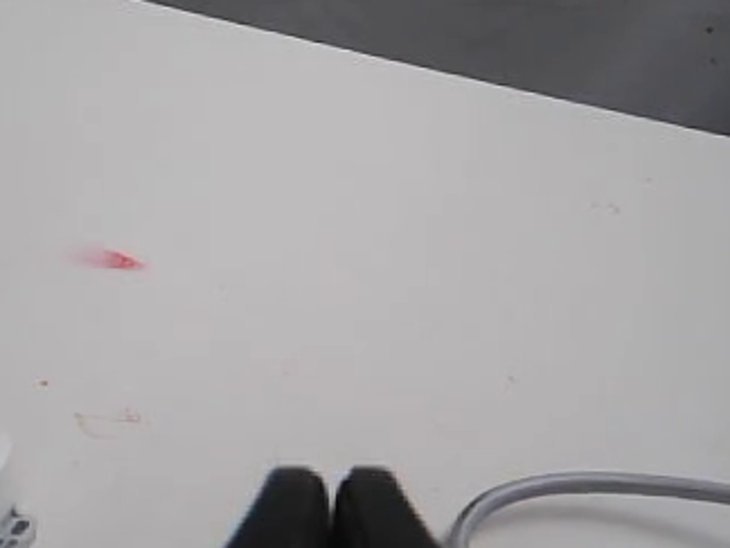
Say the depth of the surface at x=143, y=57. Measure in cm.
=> The depth is 64.7 cm.
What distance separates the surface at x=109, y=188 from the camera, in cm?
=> Maybe 52.0 cm.
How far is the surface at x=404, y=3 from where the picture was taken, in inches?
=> The depth is 47.9 in.
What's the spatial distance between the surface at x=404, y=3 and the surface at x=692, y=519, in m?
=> I'd say 0.905 m.
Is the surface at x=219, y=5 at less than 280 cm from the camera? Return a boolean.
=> True
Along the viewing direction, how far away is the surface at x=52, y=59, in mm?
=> The camera is 626 mm from the surface at x=52, y=59.
